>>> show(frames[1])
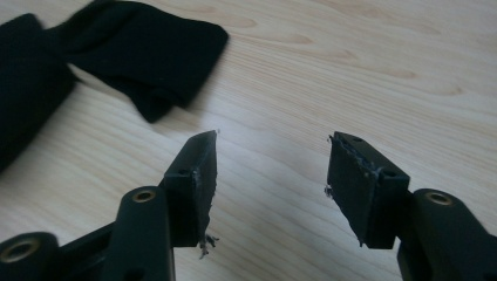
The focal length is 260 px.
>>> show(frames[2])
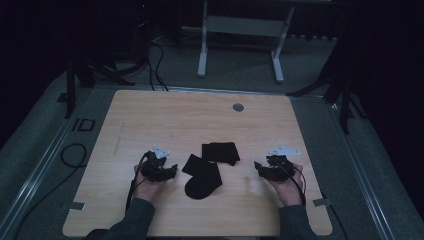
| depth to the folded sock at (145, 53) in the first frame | 186 mm |
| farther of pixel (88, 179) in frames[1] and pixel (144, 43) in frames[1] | pixel (144, 43) in frames[1] |
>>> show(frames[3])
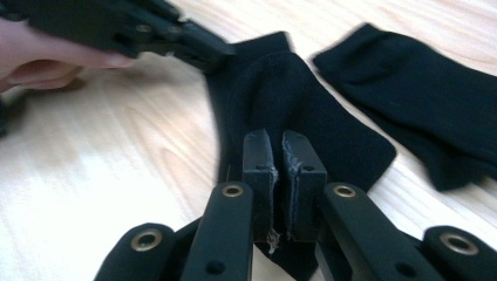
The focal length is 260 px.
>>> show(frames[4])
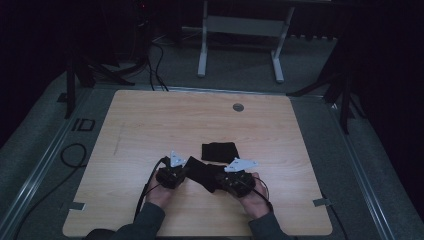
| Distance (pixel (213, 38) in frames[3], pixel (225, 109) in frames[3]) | 50 mm |
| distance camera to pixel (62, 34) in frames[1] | 196 mm |
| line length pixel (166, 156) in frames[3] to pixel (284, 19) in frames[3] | 161 mm |
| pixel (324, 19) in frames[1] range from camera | 222 mm |
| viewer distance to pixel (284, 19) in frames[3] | 231 mm |
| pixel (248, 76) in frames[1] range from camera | 191 mm |
